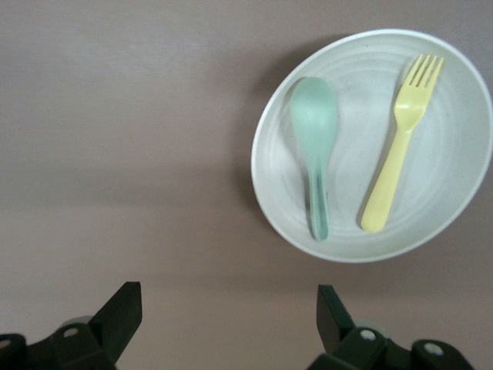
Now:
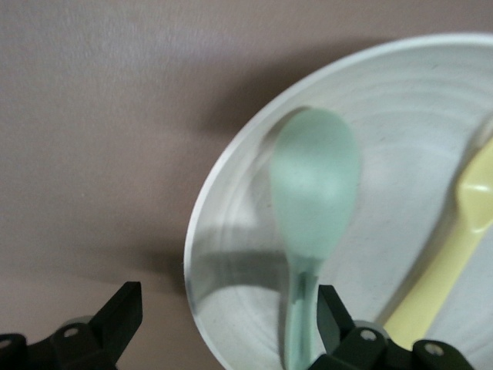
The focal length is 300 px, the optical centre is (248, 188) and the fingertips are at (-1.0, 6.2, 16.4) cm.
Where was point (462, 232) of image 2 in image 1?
[400, 133]
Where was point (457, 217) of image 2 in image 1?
[396, 126]
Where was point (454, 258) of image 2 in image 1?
[398, 150]
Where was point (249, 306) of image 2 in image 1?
[288, 198]
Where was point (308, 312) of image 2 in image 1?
[322, 196]
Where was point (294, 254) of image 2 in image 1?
[310, 157]
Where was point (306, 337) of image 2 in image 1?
[322, 211]
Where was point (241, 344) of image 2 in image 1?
[286, 221]
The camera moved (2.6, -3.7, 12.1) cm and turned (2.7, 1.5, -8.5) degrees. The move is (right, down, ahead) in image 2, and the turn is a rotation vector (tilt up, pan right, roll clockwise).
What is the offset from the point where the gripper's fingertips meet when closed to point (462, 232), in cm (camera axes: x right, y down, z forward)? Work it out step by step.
In image 1: (400, 133)
Lens distortion: small
With the camera's turn undone = (400, 133) rotated by (-2.7, -1.5, 8.5) degrees = (395, 170)
Disparity in x = 395 - 462 = -67 px
Pixels from centre = 395 - 248 = 147 px
Depth = (focal length * move right - pixels from centre * move ahead) / disparity = (300 * 2.6 - 147 * 12.1) / (-67) = (780 - 1778.7) / (-67) = -998.7 / (-67) = 14.9 cm
Right of the camera: about 10.8 cm
Down from the camera: about 2.2 cm
From the fingertips = (right, down, depth) - fingertips = (10.8, 2.2, 14.9) - (-1.0, 6.2, 16.4) = (11.8, -4.0, -1.5) cm
Between the fingers? no
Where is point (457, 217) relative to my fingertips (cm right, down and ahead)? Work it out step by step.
In image 1: (396, 126)
Lens distortion: small
With the camera's turn undone = (396, 126) rotated by (-2.7, -1.5, 8.5) degrees = (392, 163)
Disparity in x = 392 - 457 = -65 px
Pixels from centre = 392 - 248 = 144 px
Depth = (focal length * move right - pixels from centre * move ahead) / disparity = (300 * 2.6 - 144 * 12.1) / (-65) = (780 - 1742.4) / (-65) = -962.4 / (-65) = 14.8 cm
Right of the camera = (x - centre x) * depth / focal length = (457 - 248) * 14.8 / 300 = 10.3 cm
Down from the camera = (y - centre y) * depth / focal length = (217 - 188) * 14.8 / 300 = 1.4 cm
From the fingertips = (right, down, depth) - fingertips = (10.3, 1.4, 14.8) - (-1.0, 6.2, 16.4) = (11.3, -4.8, -1.6) cm
Between the fingers? no
